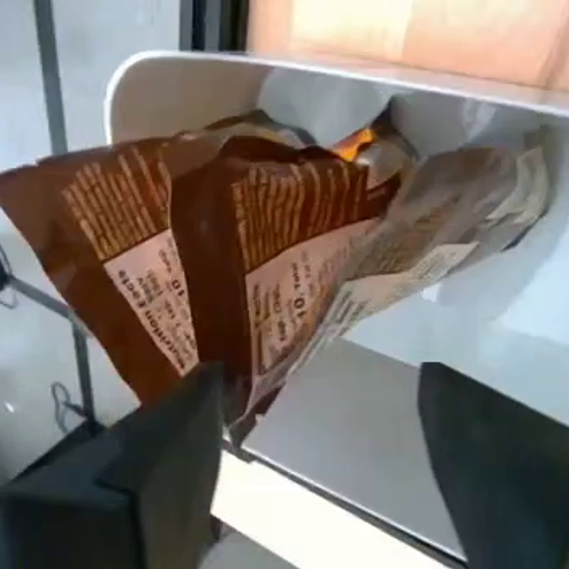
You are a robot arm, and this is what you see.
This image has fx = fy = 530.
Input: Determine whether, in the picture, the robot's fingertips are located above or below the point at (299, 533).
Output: above
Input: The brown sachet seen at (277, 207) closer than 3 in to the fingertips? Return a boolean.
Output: true
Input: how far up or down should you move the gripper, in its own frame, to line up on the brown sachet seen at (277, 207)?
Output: up 1.3 in
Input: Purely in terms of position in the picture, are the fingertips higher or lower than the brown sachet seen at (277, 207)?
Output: lower
